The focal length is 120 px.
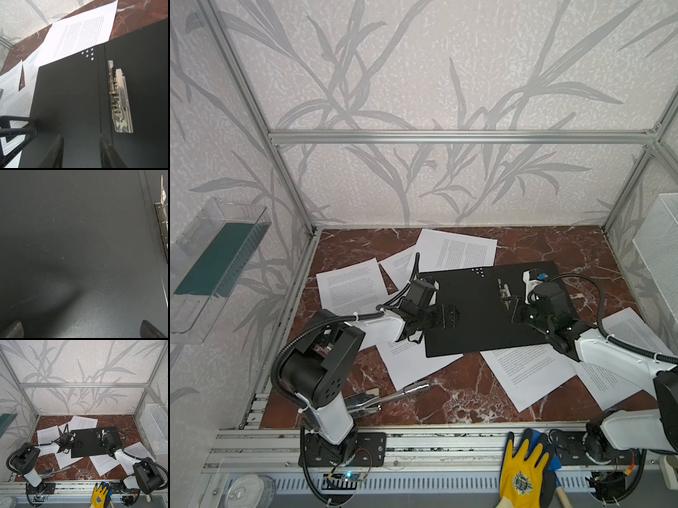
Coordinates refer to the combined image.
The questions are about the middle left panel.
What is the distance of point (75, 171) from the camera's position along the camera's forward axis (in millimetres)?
136

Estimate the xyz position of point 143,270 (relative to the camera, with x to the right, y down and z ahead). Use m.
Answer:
(0.087, 0.022, 0.180)

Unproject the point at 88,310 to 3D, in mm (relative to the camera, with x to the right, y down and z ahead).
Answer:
(4, 56, 128)

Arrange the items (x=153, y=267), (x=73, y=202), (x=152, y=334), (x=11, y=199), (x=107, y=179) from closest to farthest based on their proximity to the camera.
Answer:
(x=152, y=334)
(x=11, y=199)
(x=73, y=202)
(x=107, y=179)
(x=153, y=267)

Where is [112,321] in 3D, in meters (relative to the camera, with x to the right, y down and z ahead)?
(0.034, 0.076, 0.143)

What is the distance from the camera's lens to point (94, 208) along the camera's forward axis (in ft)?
0.472

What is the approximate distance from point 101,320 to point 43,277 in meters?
0.080

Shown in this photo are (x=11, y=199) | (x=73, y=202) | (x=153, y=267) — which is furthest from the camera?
(x=153, y=267)

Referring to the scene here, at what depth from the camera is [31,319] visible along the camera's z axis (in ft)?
0.325

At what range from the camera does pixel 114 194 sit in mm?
164

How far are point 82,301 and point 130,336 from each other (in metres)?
0.087

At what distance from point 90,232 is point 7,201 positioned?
82 millimetres

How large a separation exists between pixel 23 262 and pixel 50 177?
0.082 m

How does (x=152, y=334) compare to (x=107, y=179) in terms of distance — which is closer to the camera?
(x=152, y=334)

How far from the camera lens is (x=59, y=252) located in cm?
11.7

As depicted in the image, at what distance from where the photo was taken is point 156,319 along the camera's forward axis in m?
0.186

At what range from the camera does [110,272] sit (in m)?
0.148

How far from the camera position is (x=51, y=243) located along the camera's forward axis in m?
0.114

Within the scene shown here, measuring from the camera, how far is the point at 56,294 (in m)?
0.112

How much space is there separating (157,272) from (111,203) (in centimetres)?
12.7

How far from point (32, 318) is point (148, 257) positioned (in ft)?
0.570

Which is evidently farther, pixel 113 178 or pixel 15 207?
pixel 113 178

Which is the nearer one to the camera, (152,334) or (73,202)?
(152,334)
